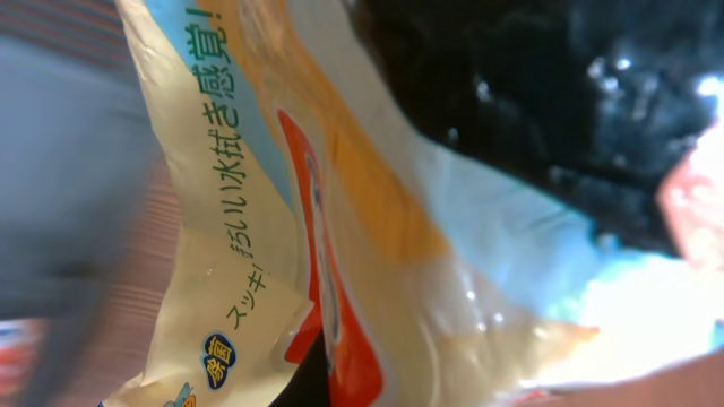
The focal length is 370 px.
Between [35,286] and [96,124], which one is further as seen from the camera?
[96,124]

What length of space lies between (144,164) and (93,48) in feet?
0.443

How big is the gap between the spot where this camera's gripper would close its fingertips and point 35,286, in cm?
42.4

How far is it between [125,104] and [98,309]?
23.4cm

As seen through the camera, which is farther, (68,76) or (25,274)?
(68,76)

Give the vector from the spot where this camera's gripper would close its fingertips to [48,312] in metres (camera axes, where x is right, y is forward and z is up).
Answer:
(-0.314, 0.269, -0.074)

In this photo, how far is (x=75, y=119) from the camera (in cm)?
40.4

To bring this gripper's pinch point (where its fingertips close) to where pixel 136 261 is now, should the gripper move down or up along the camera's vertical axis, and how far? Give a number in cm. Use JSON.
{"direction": "down", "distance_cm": 3.4}

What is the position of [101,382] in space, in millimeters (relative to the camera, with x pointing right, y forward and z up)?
(-282, 392, -192)

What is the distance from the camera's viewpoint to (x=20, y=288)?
35.8cm

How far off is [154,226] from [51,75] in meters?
0.197

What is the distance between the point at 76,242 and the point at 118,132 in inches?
5.07

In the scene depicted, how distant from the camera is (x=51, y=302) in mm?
365

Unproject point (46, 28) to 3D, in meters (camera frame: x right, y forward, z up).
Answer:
(-0.329, 0.379, 0.183)

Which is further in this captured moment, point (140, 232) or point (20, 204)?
point (140, 232)

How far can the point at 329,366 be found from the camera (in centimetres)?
6.7

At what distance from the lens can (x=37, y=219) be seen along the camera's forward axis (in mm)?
375

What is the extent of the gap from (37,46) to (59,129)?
9.0 cm

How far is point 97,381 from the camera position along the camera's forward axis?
39.1 centimetres

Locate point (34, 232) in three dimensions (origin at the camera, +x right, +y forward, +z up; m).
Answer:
(-0.335, 0.371, -0.028)

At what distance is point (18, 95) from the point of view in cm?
38.8

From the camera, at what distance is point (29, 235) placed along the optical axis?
36.9 centimetres

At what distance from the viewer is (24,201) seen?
0.373 meters

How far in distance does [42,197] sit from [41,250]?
56mm
